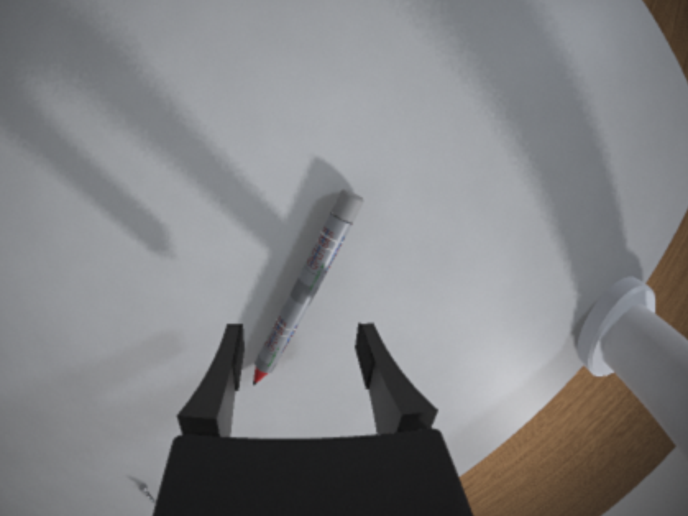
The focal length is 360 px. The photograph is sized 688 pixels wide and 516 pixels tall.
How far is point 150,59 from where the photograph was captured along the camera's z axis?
0.15 meters

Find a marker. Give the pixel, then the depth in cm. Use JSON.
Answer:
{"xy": [309, 281], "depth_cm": 19.2}

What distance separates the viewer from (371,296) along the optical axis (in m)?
0.22

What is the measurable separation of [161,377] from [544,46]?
33.6cm

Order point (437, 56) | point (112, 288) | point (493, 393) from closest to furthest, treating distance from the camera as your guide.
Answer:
point (437, 56), point (112, 288), point (493, 393)

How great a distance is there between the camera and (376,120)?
0.18m

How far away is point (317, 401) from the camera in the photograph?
0.24 meters

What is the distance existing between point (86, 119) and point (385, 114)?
0.17 metres

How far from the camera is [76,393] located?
22.4 centimetres

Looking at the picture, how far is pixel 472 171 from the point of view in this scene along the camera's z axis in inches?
7.63

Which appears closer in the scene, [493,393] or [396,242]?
[396,242]

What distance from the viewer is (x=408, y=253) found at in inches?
8.18

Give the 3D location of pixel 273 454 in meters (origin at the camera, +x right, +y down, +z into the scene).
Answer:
(-0.020, 0.062, 0.100)

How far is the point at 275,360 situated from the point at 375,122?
0.491 ft

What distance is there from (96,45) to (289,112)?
119 mm

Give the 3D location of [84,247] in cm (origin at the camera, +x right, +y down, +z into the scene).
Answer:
(-16.0, -0.5, 18.0)

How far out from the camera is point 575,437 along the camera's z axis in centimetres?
154.4

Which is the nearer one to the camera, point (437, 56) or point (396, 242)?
point (437, 56)
